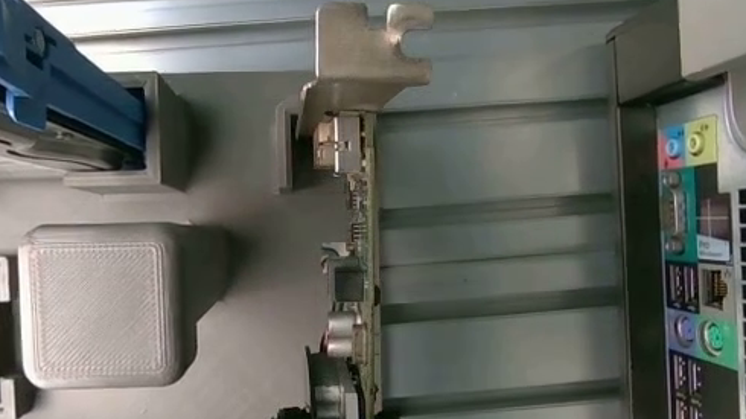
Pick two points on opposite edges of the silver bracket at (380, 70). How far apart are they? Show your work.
Actual size ≈ 2.3 cm
Edge pixels: (315, 70), (430, 70)
Size in pixels = 430 - 315 = 115 px
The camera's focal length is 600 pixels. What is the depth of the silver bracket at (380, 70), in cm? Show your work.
Distance = focal length * actual size / size in pixels = 600 * 2.3 / 115 = 12.0 cm
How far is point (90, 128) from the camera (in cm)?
15.9
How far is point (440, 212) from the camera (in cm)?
24.8
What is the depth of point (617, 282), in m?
0.245
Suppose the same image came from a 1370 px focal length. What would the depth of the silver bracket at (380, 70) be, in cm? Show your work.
Distance = focal length * actual size / size in pixels = 1370 * 2.3 / 115 = 27.4 cm
